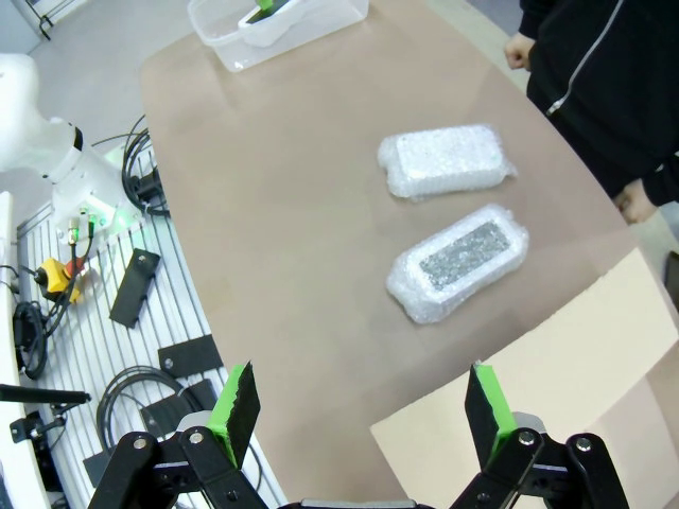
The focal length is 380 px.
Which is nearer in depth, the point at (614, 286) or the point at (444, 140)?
the point at (614, 286)
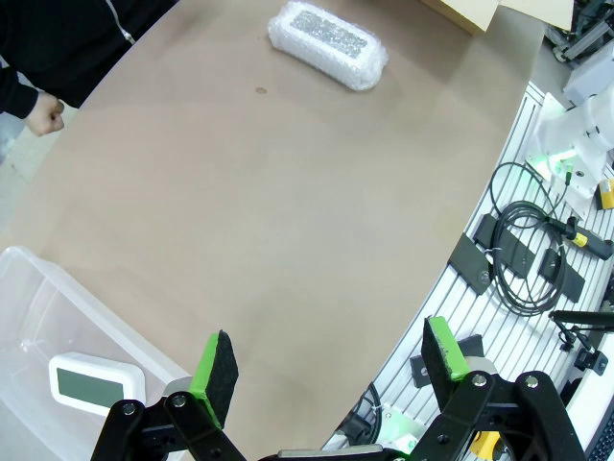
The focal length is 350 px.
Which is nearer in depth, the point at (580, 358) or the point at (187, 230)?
the point at (187, 230)
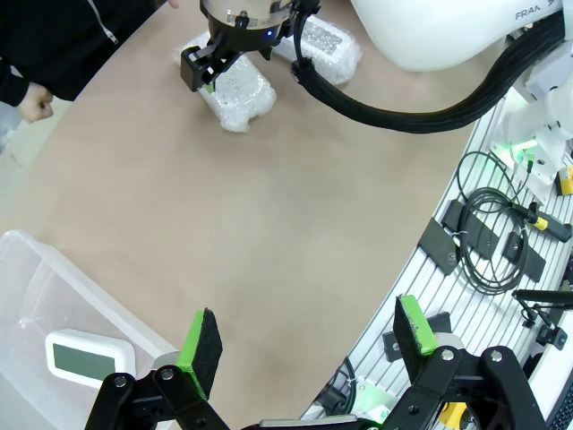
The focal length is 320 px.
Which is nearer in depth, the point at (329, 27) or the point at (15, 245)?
the point at (15, 245)
